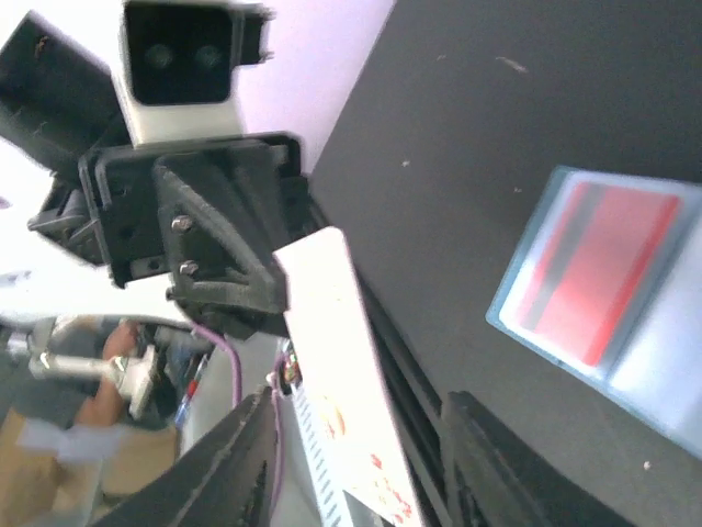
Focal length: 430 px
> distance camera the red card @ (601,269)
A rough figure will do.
about 206 mm
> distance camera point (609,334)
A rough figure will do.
about 195 mm
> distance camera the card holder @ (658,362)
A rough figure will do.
about 171 mm
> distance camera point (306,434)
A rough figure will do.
about 431 mm
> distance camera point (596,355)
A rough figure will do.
about 197 mm
